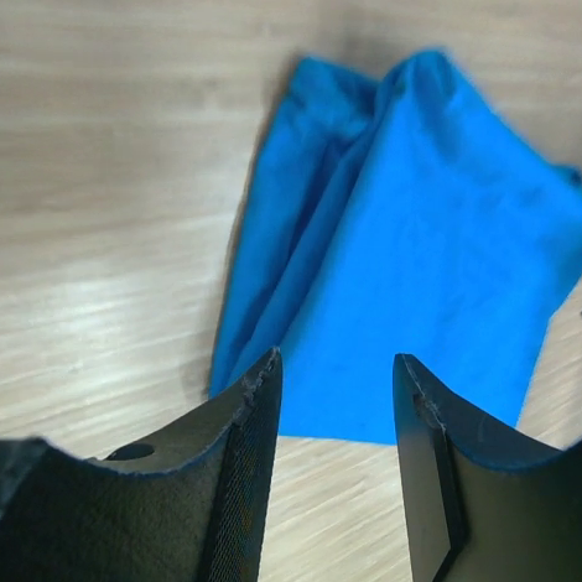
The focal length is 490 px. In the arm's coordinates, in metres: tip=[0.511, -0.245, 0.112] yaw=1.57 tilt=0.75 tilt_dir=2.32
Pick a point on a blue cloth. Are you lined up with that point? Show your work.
Blue cloth: at (409, 228)
Where the gripper would land, going straight down: (220, 272)
Error right in the image ≈ 0.093 m
Error up in the image ≈ 0.013 m
Image right, in the arm's axes = (cos(yaw), sin(yaw)) = (cos(1.57), sin(1.57)) = (0.001, 1.000)
Image up, in the arm's axes = (-sin(yaw), cos(yaw)) = (-1.000, 0.001)
Move = error right * image right + error up * image up = 0.093 * (0.001, 1.000) + 0.013 * (-1.000, 0.001) = (-0.013, 0.093) m
Goal = tip + move = (0.511, -0.245) + (-0.013, 0.093) = (0.498, -0.152) m
Length of the move = sqrt((-0.013)^2 + 0.093^2) = 0.094 m
Lined up (within 0.02 m)? 0.094 >= 0.02, so no
